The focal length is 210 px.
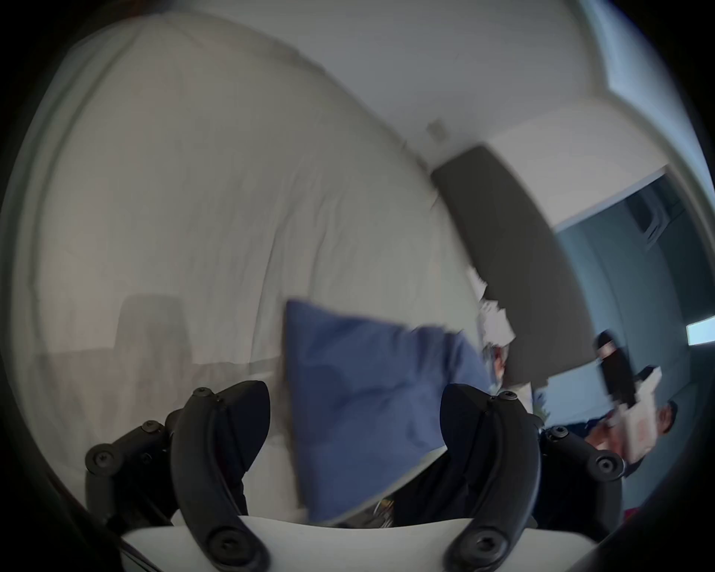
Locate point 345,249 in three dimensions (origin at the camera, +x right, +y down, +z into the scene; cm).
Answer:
(-1.5, -4.5, 25.1)

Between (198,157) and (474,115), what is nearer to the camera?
(198,157)

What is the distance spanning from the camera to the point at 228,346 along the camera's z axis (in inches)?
4.75

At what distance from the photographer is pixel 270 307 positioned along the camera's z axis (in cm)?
15.5

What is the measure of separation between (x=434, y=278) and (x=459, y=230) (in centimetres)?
82.8

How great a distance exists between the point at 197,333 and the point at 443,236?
0.748 meters

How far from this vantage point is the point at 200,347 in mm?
106

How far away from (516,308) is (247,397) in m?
1.049

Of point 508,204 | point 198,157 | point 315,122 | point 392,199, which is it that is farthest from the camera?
point 508,204

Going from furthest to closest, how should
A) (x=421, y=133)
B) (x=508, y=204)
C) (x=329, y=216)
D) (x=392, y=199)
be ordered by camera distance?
(x=421, y=133)
(x=508, y=204)
(x=392, y=199)
(x=329, y=216)

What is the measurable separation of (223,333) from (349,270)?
0.504 ft

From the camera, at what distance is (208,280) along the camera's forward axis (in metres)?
0.124

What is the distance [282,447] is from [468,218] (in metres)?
1.284

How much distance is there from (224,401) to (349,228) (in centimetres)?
24.7

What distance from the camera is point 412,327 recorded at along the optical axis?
0.302 metres

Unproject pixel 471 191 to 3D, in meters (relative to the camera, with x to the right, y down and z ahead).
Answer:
(0.688, -0.578, 1.089)

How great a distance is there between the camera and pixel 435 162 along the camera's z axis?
1.336 metres

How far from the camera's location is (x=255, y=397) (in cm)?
8.5

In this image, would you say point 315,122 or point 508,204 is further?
point 508,204

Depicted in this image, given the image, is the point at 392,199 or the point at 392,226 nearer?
the point at 392,226

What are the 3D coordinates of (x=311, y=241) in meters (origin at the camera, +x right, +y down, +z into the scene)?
(-0.049, -0.048, 0.214)

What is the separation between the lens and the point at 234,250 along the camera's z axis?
0.146 meters

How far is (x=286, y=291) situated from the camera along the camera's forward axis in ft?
0.561
